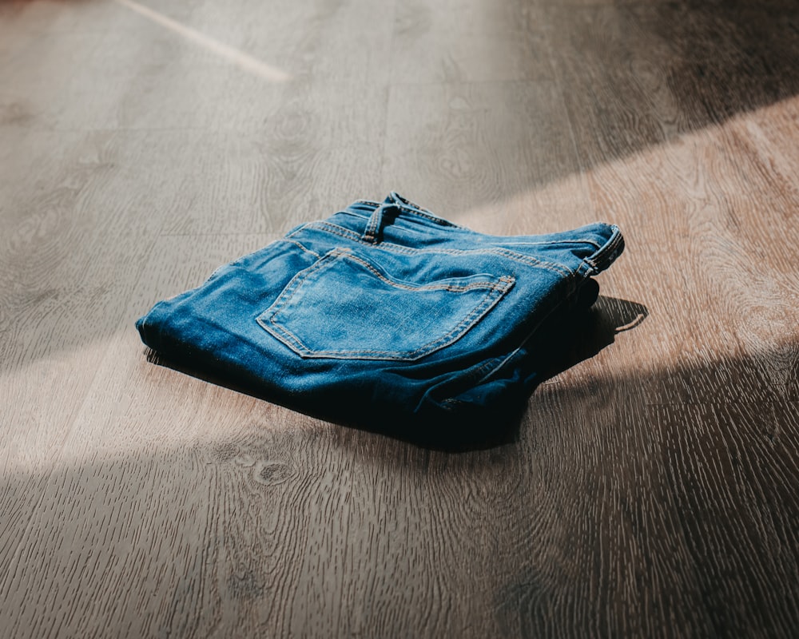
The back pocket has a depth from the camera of 75.6 cm.
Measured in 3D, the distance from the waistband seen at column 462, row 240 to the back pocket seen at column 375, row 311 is 9.1 cm.
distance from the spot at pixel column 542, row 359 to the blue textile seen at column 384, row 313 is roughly 10.5 cm
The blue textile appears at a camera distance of 75.3 cm.
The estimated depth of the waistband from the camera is 80.4 cm.
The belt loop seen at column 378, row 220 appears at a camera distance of 82.2 cm.
